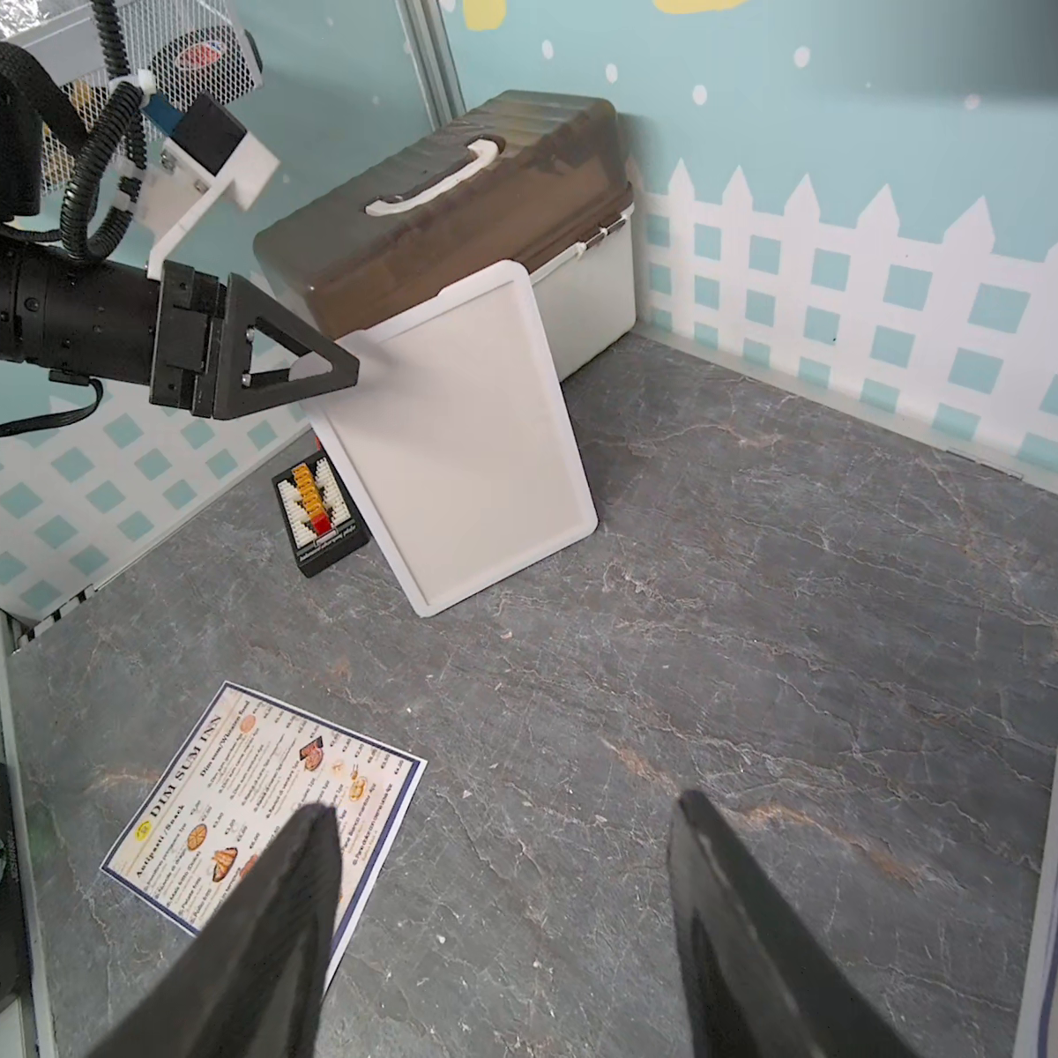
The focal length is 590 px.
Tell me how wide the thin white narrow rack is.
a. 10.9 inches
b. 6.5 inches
b
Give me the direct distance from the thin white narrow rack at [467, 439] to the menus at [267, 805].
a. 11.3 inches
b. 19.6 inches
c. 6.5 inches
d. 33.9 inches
a
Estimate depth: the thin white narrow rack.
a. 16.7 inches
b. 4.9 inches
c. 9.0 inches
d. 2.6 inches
a
